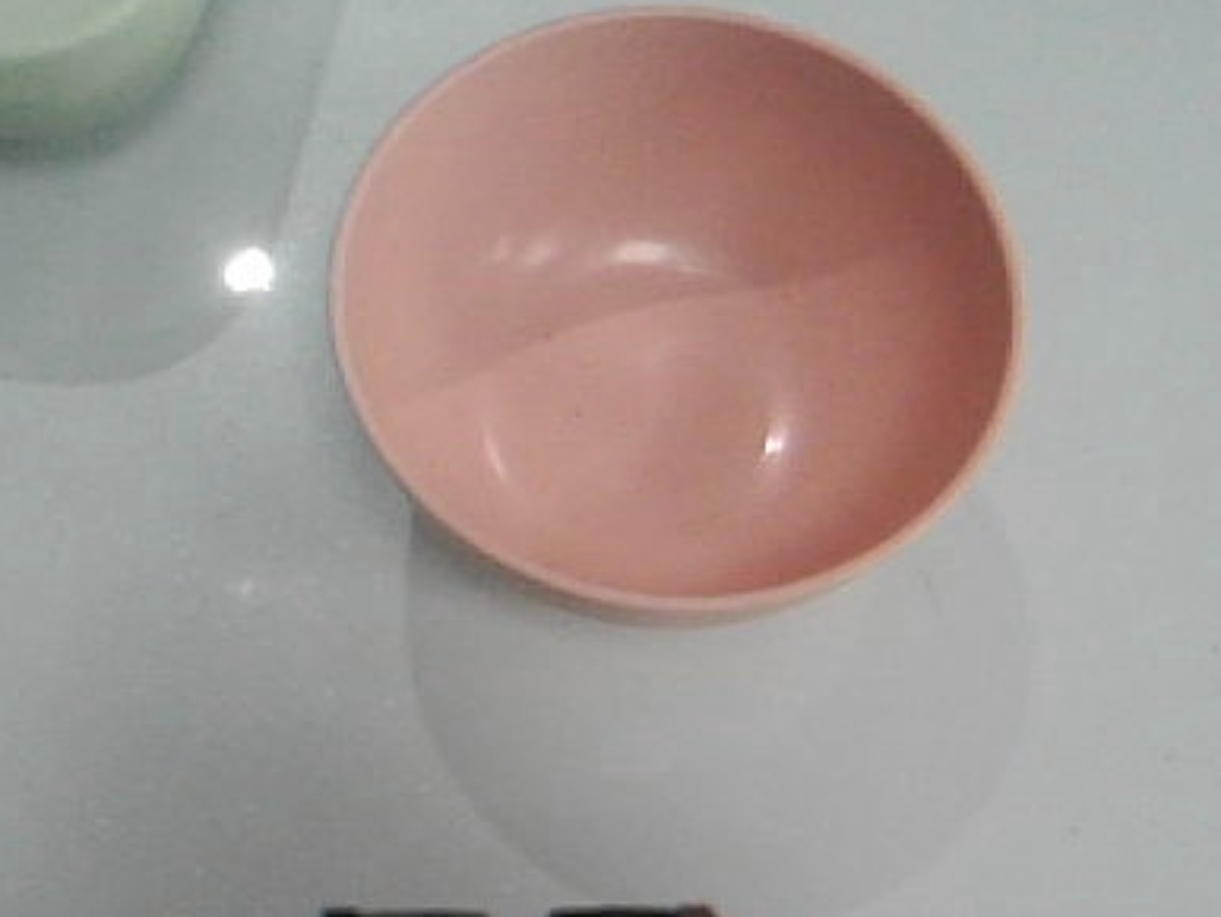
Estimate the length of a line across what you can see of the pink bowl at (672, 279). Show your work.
True span ~ 13.6 cm
Edge pixels: (333, 313), (1013, 313)
Apparent span = 1013 - 333 = 680 px
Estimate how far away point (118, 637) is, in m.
0.340
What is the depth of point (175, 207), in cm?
37.8
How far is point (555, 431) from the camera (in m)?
0.345
